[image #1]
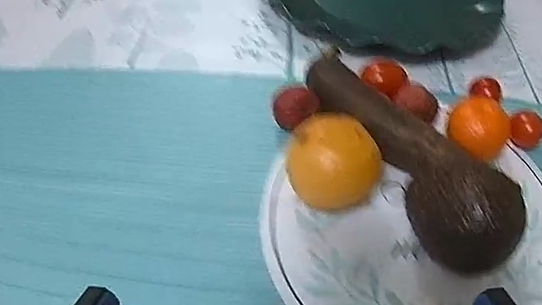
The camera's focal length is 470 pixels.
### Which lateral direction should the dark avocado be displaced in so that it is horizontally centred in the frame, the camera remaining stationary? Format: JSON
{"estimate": "left"}

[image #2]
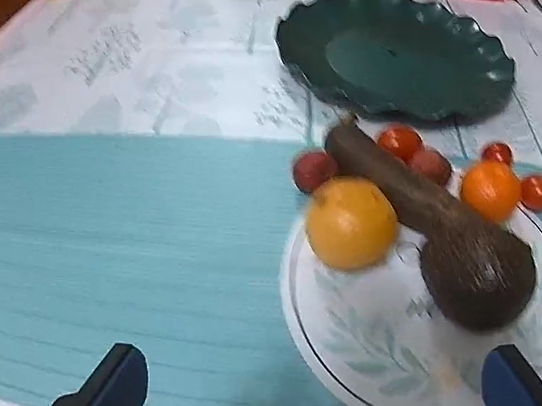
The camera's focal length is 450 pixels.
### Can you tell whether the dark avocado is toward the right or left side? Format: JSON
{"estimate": "right"}

